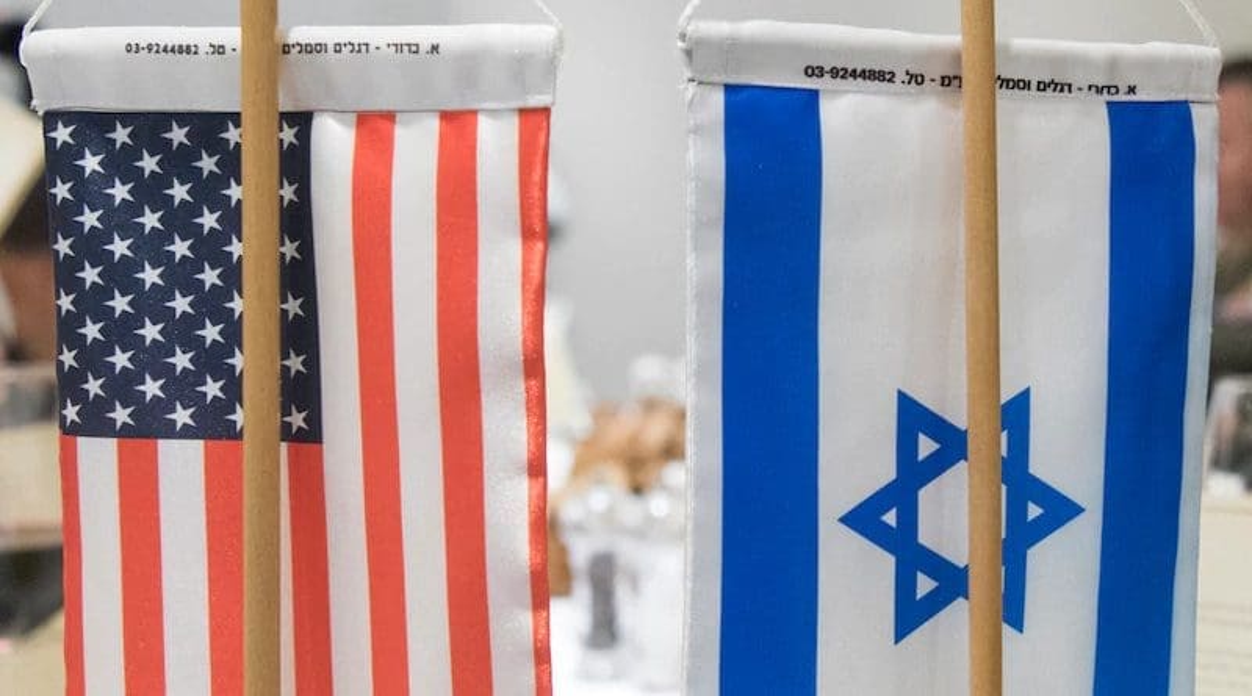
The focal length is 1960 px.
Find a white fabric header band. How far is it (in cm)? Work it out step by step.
Location: (941, 63)
Edges: (683, 44), (1218, 72)
Size in pixels = √((1218 - 683)² + (72 - 44)²) = 536 px
Real size ≈ 10.2 cm
Depth = focal length × real size / size in pixels = 1960 × 10.2 / 536 = 37.3 cm
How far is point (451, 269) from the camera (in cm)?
37.3
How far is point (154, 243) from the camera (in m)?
0.38
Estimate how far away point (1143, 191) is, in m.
0.39
